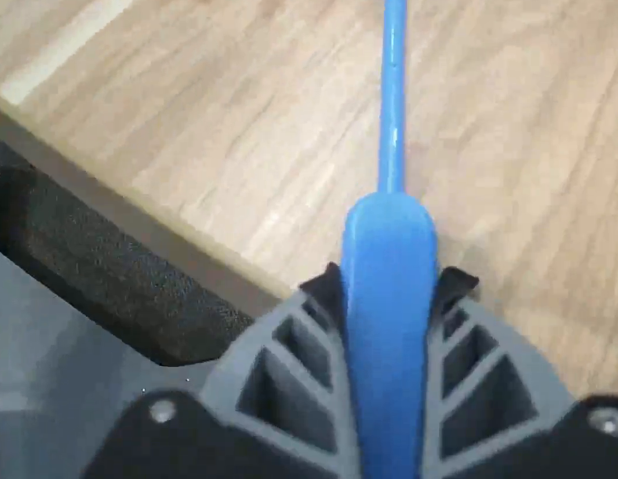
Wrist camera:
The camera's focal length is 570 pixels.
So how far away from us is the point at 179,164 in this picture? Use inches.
About 5.7 inches.
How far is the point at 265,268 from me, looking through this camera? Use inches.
About 5.1 inches.
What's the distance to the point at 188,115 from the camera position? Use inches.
About 5.9 inches.
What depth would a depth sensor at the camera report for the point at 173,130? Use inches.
About 5.9 inches.
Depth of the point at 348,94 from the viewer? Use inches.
About 6.0 inches.
